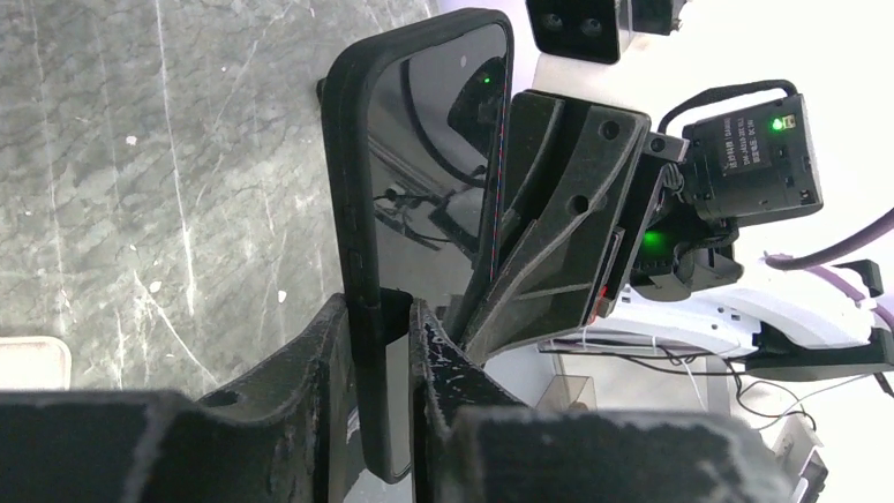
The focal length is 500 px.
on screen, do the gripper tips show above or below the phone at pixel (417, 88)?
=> below
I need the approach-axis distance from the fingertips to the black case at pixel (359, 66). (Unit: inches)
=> 0.5 inches
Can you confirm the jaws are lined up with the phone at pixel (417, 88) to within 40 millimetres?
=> no
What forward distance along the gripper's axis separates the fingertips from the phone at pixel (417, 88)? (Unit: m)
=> 0.023 metres
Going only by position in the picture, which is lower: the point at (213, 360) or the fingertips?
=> the point at (213, 360)
